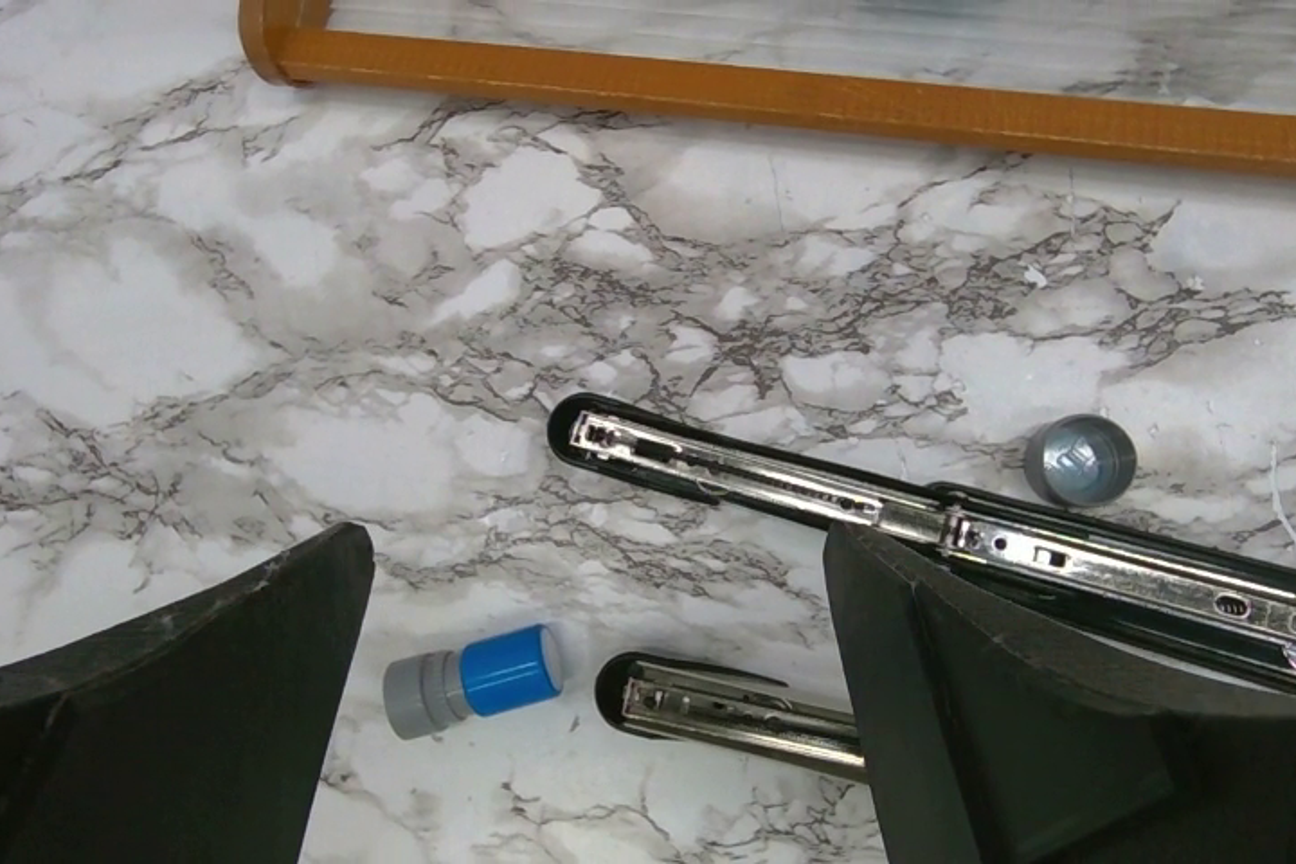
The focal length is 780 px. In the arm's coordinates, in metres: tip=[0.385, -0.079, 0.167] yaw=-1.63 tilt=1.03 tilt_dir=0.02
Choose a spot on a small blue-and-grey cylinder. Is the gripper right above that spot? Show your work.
Small blue-and-grey cylinder: at (472, 679)
Spot straight below the gripper: (668, 552)
Gap right in the image ≈ -0.068 m
Gap up in the image ≈ -0.045 m
Image right, in the arm's axes = (cos(yaw), sin(yaw)) = (cos(-1.63), sin(-1.63)) = (-0.059, -0.998)
Image up, in the arm's axes = (-sin(yaw), cos(yaw)) = (0.998, -0.059)
Move = gap right × image right + gap up × image up = -0.068 × (-0.059, -0.998) + (-0.045) × (0.998, -0.059) = (-0.041, 0.071) m
Goal = tip + move = (0.385, -0.079) + (-0.041, 0.071) = (0.344, -0.008) m
Length of the move = √((-0.041)² + 0.071²) = 0.082 m
Lined up (within 0.02 m)? 0.082 ≥ 0.02, so no
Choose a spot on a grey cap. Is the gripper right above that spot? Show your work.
Grey cap: at (1079, 459)
Spot straight below the gripper: (668, 552)
Gap right in the image ≈ 0.143 m
Gap up in the image ≈ 0.031 m
Image right, in the arm's axes = (cos(yaw), sin(yaw)) = (cos(-1.63), sin(-1.63)) = (-0.059, -0.998)
Image up, in the arm's axes = (-sin(yaw), cos(yaw)) = (0.998, -0.059)
Move = gap right × image right + gap up × image up = 0.143 × (-0.059, -0.998) + 0.031 × (0.998, -0.059) = (0.023, -0.145) m
Goal = tip + move = (0.385, -0.079) + (0.023, -0.145) = (0.408, -0.224) m
Length of the move = √(0.023² + (-0.145)²) = 0.147 m
Lined up (within 0.02 m)? 0.147 ≥ 0.02, so no
